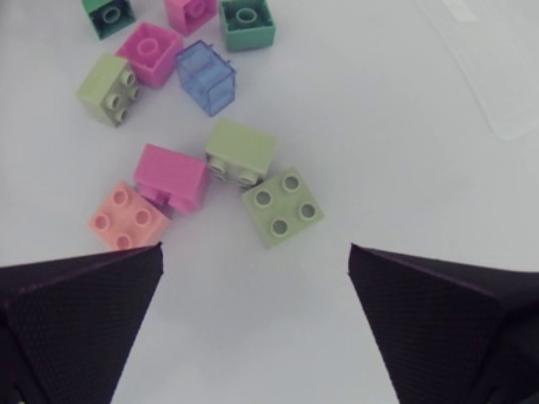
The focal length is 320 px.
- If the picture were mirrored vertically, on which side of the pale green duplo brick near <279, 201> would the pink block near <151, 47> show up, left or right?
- left
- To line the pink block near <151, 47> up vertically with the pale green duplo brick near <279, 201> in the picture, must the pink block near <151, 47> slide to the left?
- no
